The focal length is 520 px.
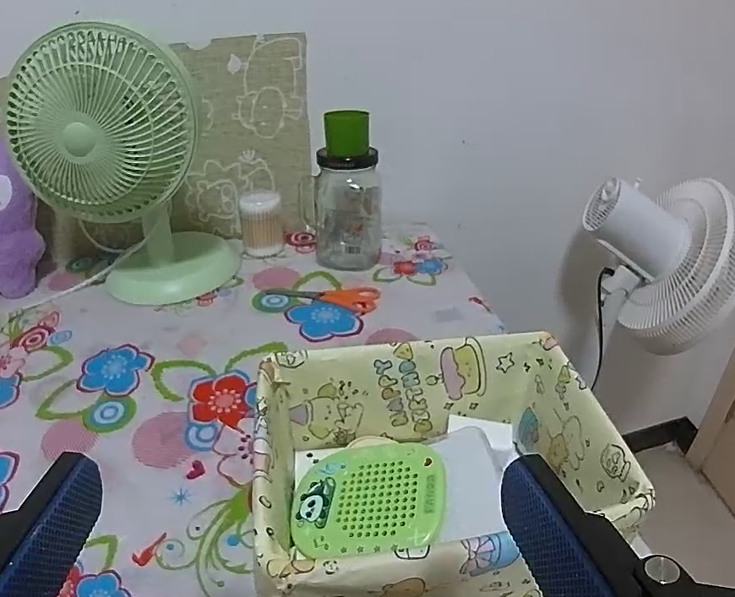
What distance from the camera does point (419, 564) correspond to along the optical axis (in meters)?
0.195

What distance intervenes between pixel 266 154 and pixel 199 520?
513 millimetres

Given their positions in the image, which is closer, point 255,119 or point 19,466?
point 19,466

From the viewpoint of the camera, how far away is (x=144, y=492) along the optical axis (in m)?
0.332

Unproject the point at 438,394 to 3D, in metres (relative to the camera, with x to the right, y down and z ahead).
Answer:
(0.049, 0.064, 0.344)

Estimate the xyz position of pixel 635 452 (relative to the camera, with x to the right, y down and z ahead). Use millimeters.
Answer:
(778, 424, 1302)

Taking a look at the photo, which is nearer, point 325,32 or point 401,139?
point 325,32

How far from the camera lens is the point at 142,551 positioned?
0.286m

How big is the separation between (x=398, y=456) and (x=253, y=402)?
0.588 feet

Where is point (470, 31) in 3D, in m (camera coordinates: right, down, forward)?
(0.155, -0.377, 0.662)

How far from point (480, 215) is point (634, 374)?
2.175ft

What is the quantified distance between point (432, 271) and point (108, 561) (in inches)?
18.83

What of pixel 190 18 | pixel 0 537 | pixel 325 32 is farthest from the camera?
pixel 325 32

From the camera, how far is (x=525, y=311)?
3.019 feet

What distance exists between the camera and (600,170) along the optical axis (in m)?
0.814

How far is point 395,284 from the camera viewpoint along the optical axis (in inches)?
23.81

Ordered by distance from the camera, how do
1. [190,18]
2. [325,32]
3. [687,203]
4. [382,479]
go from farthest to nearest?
1. [687,203]
2. [325,32]
3. [190,18]
4. [382,479]

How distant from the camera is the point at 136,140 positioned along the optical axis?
433 millimetres

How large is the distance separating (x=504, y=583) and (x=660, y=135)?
864 millimetres

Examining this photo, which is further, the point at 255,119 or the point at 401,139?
the point at 401,139

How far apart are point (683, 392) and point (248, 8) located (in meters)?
1.354

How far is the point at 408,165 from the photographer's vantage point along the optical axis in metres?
0.741

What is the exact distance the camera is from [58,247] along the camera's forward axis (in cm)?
67.0
